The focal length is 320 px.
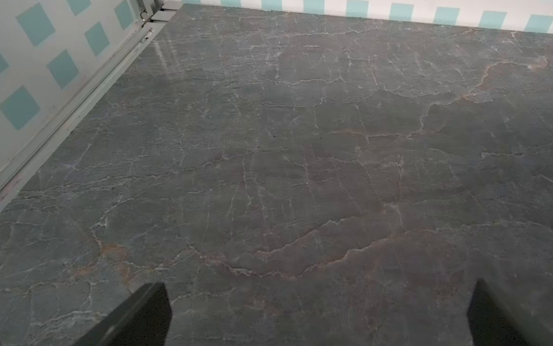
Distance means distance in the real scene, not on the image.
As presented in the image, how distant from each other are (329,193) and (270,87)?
0.123 meters

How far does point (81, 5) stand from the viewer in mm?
370

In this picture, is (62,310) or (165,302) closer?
(165,302)

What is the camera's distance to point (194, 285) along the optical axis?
0.198m

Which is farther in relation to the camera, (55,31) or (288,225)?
(55,31)

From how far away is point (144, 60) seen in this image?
1.097 feet

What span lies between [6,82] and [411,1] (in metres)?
0.443

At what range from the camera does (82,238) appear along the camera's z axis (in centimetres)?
22.2

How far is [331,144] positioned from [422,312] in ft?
0.408

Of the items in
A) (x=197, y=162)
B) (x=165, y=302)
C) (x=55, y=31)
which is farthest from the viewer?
(x=55, y=31)

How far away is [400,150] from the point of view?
0.241 metres

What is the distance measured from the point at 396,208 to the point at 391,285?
0.049 m

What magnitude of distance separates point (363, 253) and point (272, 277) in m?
0.057

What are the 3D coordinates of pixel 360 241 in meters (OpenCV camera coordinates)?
(0.055, 0.040, 0.203)

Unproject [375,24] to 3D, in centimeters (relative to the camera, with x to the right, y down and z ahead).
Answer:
(12.1, -16.9, 35.3)

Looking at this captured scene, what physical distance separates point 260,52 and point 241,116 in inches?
3.78

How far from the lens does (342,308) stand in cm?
18.3

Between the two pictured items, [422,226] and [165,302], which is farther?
[422,226]

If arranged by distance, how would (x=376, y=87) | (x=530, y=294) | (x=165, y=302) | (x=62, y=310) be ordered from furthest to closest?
(x=376, y=87) > (x=62, y=310) > (x=530, y=294) > (x=165, y=302)

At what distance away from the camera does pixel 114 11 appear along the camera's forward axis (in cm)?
41.5

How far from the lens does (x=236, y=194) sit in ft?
0.759

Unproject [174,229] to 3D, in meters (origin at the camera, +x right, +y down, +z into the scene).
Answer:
(-0.064, 0.032, 0.220)

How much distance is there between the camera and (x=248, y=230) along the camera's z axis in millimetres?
215
